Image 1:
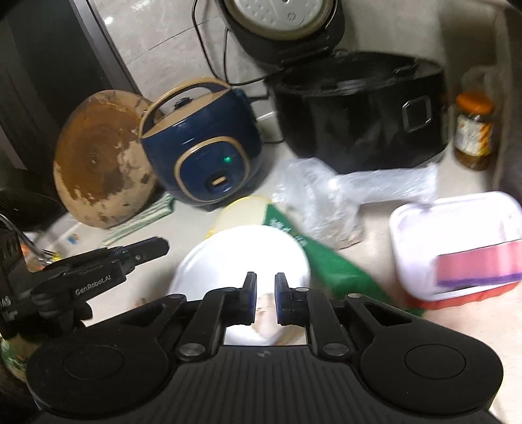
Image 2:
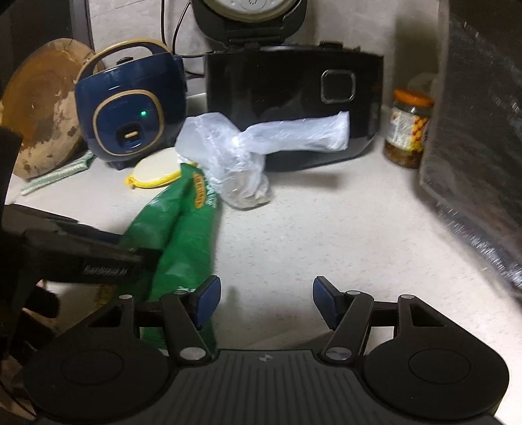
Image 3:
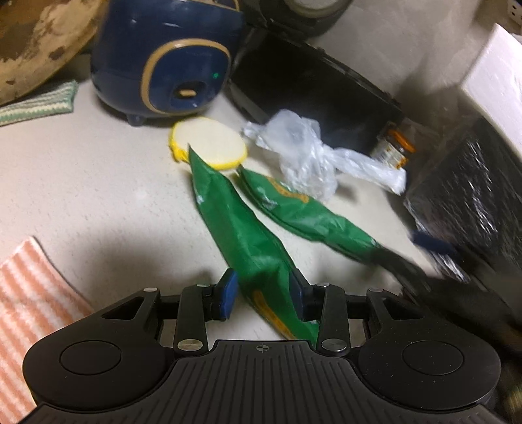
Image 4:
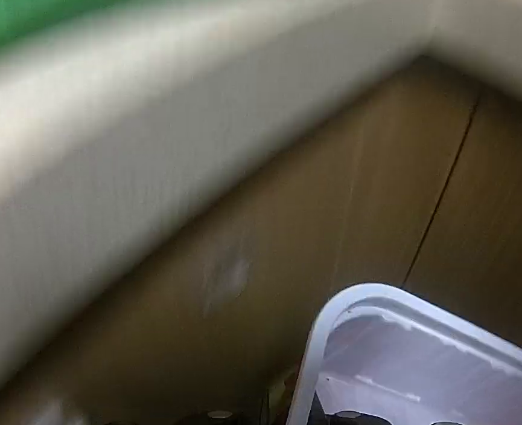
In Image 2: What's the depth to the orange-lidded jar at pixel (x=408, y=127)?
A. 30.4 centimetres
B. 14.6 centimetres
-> A. 30.4 centimetres
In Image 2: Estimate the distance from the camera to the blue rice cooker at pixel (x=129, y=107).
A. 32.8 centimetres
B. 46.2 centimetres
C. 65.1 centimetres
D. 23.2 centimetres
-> A. 32.8 centimetres
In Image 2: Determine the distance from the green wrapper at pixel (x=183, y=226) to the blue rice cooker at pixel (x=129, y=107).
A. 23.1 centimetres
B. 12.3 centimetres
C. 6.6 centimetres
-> A. 23.1 centimetres
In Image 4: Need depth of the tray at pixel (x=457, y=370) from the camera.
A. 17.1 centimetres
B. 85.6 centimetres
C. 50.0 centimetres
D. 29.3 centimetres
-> A. 17.1 centimetres
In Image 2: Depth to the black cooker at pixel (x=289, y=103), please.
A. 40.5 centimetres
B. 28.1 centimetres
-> B. 28.1 centimetres
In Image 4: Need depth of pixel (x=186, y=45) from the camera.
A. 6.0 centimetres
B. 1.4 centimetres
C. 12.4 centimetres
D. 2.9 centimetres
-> C. 12.4 centimetres
